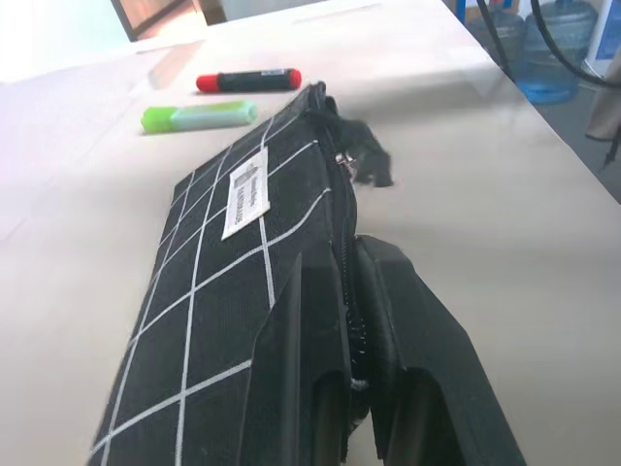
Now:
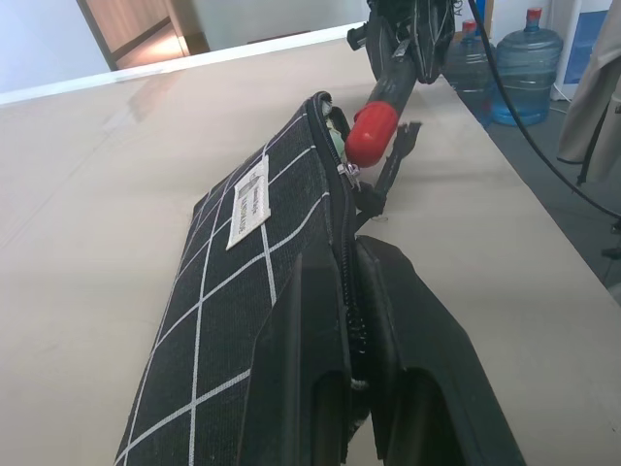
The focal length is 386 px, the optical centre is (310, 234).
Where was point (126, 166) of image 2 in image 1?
[146, 135]
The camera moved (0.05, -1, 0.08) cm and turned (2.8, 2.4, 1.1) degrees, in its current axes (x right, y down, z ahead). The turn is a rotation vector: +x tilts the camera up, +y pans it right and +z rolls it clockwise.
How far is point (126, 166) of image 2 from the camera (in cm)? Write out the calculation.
Match in image 1: (146, 135)
Lens distortion: small
Without the rotation = (146, 135) rotated by (-2.8, -2.4, -1.1) degrees = (127, 157)
Shift in y = 157 - 166 = -9 px, too small to triangulate
Depth by eye ≈ 40.7 cm
